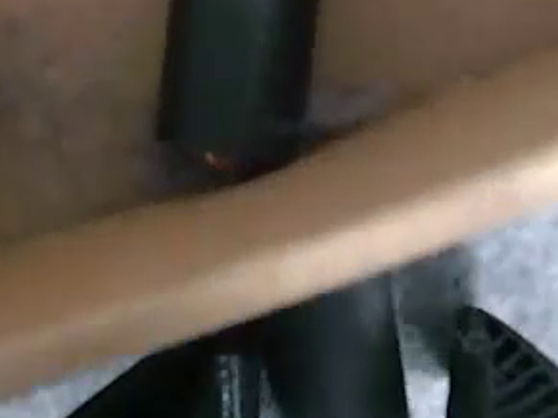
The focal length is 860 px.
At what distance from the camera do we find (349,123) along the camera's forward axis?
0.379 ft

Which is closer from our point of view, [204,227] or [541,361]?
[204,227]

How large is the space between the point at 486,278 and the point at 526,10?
3.8cm

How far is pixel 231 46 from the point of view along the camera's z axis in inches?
3.96

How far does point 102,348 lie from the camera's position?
0.071 metres

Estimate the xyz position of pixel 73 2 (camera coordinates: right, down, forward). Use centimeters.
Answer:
(-2.7, -2.7, 11.5)

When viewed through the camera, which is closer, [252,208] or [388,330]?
[252,208]

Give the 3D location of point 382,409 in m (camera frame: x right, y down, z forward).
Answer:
(0.014, 0.026, 0.115)

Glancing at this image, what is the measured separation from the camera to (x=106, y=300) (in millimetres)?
73

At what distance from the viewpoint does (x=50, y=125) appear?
0.386 feet

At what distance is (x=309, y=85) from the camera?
0.110 meters

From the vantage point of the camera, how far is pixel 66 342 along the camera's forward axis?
0.071m

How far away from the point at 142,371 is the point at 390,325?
0.108ft

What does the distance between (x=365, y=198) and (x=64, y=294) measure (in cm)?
2.9

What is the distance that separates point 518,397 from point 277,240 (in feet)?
0.154

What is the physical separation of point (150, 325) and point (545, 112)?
0.040 metres

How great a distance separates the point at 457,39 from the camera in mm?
114

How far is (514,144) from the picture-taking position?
0.235 ft

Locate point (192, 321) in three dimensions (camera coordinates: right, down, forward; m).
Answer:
(-0.007, 0.009, 0.070)

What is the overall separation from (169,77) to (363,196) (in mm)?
39

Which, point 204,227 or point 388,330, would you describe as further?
point 388,330
